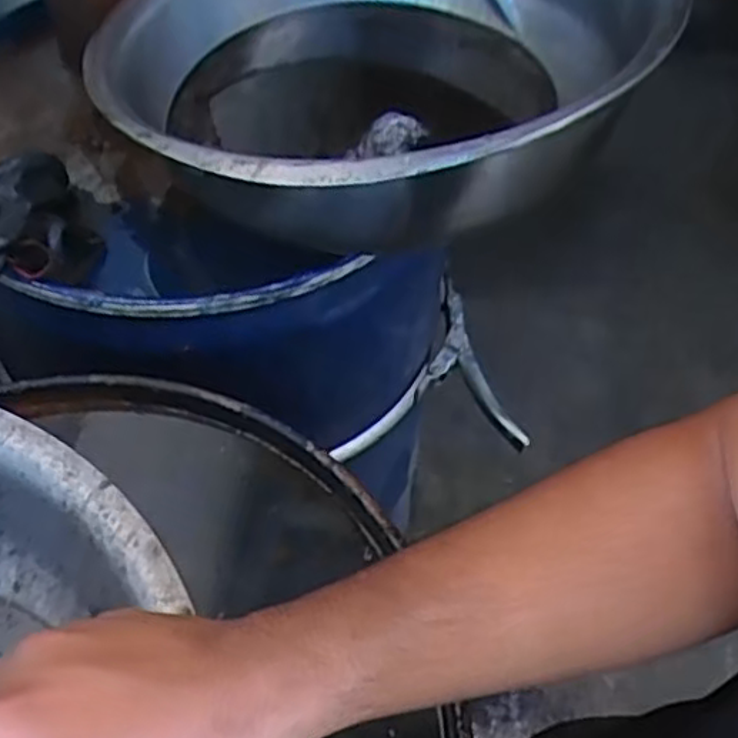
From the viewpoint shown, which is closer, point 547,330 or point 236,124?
point 236,124

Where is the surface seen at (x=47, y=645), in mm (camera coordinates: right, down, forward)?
(-126, 109, 316)

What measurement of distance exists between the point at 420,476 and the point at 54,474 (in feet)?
3.884

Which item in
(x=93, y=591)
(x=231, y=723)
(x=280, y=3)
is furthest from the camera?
(x=280, y=3)

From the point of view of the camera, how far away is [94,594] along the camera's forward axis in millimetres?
514

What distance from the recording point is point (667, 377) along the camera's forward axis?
1.720m

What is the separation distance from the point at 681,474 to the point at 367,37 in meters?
0.768

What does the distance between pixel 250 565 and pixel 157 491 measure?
0.097 m

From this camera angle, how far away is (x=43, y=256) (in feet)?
2.265

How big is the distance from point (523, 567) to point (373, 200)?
32.4 centimetres

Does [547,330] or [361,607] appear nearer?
[361,607]

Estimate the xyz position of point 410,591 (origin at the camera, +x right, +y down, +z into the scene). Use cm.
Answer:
(1.7, 9.0, 32.8)

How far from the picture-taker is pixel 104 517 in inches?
18.12

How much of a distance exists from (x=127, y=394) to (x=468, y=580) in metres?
0.409

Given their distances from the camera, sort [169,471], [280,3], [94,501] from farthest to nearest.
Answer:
1. [280,3]
2. [169,471]
3. [94,501]

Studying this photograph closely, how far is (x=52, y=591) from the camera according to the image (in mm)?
538

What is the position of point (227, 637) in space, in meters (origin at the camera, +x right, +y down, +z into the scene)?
(-0.056, 0.107, 0.323)

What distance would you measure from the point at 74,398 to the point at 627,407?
51.26 inches

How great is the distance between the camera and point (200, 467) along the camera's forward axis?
2.089ft

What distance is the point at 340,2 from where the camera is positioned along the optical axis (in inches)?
36.86

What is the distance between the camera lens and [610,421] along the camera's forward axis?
1.685 m

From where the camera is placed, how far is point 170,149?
0.593m

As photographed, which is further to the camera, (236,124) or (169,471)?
(236,124)
